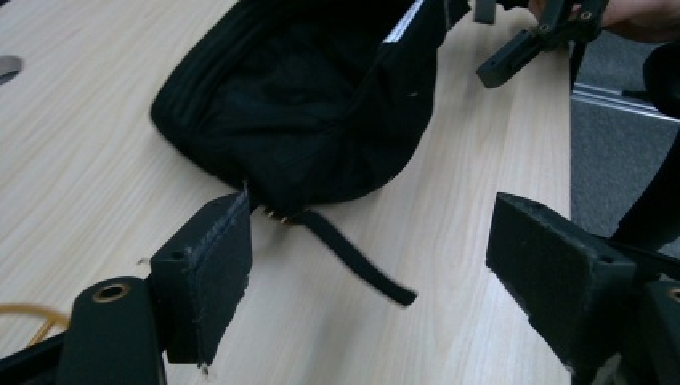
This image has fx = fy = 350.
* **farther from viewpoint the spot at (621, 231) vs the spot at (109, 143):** the spot at (621, 231)
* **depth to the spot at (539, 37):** 23.0 cm
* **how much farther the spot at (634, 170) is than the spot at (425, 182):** 82.6 cm
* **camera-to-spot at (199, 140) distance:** 23.7 cm
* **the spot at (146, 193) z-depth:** 25.8 cm
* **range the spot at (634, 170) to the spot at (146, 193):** 135.2 cm
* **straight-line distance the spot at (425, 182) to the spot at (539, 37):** 12.1 cm
